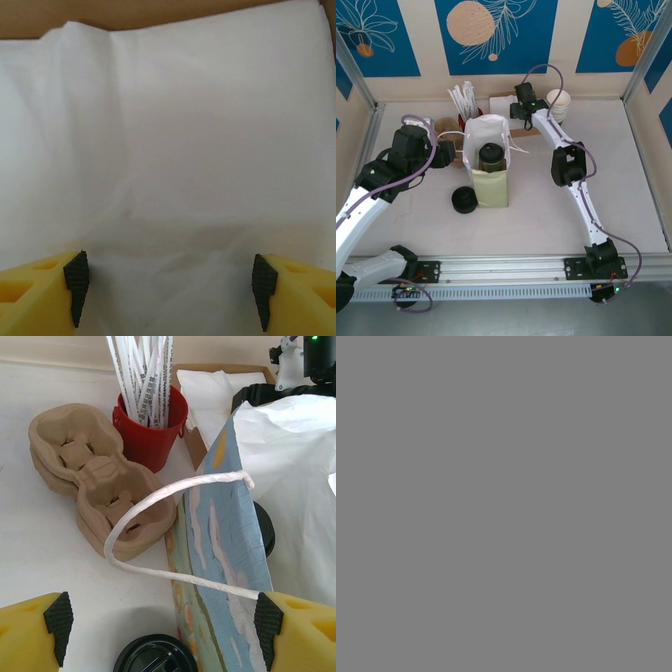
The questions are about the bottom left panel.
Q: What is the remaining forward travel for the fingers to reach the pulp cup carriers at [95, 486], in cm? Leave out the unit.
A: 23.8
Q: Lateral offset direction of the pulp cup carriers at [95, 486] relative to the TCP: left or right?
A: left
